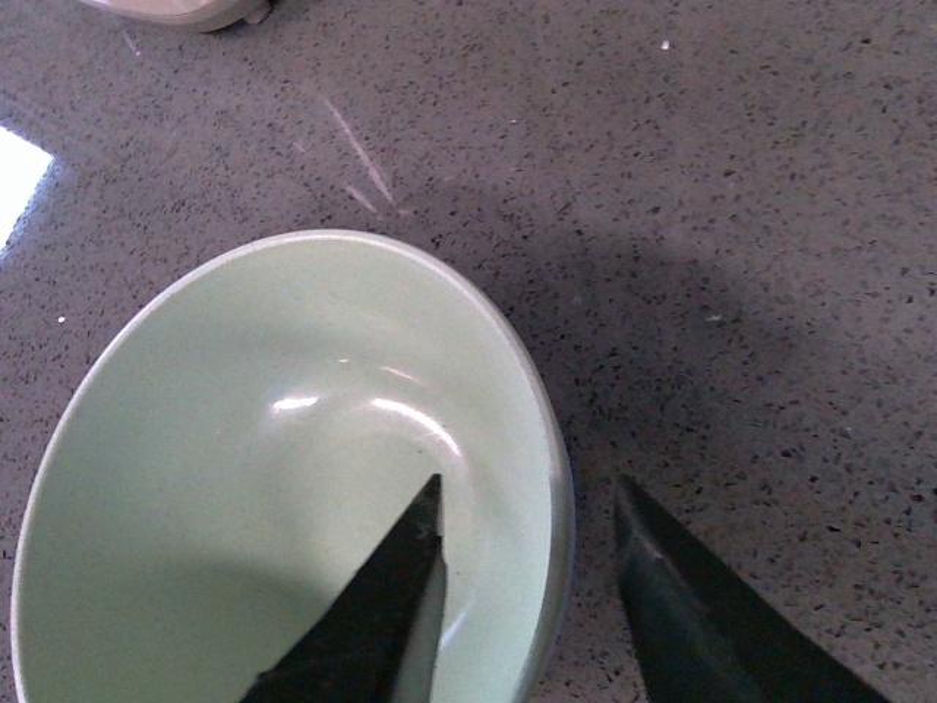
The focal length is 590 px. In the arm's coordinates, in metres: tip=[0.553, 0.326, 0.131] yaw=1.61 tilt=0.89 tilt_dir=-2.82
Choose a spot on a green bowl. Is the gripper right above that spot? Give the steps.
Green bowl: pixel (252, 432)
Spot straight below the gripper: (578, 515)
Offset right in the image ≈ -0.095 m
Offset up in the image ≈ 0.023 m
Image right, in the arm's axes = (cos(yaw), sin(yaw)) = (cos(1.61), sin(1.61)) = (-0.039, 0.999)
Image up, in the arm's axes = (-sin(yaw), cos(yaw)) = (-0.999, -0.039)
Move = offset right × image right + offset up × image up = -0.095 × (-0.039, 0.999) + 0.023 × (-0.999, -0.039) = (-0.019, -0.096) m
Goal = tip + move = (0.553, 0.326) + (-0.019, -0.096) = (0.534, 0.230) m
Length of the move = √((-0.019)² + (-0.096)²) = 0.098 m
Lined up (within 0.02 m)? 0.098 ≥ 0.02, so no
